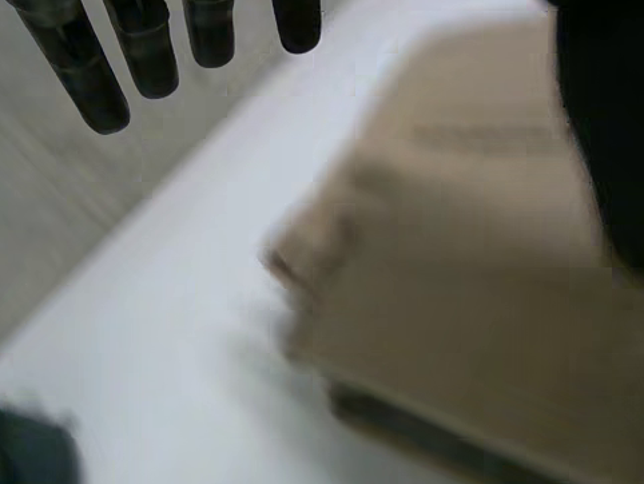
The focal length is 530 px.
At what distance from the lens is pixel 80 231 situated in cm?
60.8

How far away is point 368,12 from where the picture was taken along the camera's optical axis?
651 millimetres

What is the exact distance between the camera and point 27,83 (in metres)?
0.559

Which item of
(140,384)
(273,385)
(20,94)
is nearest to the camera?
(273,385)

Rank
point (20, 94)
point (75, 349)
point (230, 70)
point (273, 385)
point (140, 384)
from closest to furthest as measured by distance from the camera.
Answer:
point (273, 385)
point (140, 384)
point (75, 349)
point (20, 94)
point (230, 70)

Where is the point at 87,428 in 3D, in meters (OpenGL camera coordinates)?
(-0.146, -0.117, -0.321)

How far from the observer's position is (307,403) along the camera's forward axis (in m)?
0.239

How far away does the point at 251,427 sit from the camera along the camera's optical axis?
0.799 feet

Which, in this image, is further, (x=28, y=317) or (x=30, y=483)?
(x=28, y=317)

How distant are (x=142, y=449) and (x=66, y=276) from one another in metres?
0.391

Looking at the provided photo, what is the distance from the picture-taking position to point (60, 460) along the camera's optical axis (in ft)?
0.935

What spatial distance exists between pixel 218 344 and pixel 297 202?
12.2 cm

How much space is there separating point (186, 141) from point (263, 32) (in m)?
0.188

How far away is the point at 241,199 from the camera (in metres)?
0.446

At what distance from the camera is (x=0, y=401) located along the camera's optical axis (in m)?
0.449

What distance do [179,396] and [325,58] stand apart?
1.479ft

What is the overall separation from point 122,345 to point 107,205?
0.292 m

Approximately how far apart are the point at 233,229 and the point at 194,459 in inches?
7.81

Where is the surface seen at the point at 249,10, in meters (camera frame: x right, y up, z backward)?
(-0.097, 0.309, -0.700)

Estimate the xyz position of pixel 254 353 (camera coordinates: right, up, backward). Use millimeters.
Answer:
(-36, -60, -281)

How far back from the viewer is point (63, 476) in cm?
27.4

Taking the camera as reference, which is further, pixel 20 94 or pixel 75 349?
pixel 20 94

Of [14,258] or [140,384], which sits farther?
[14,258]
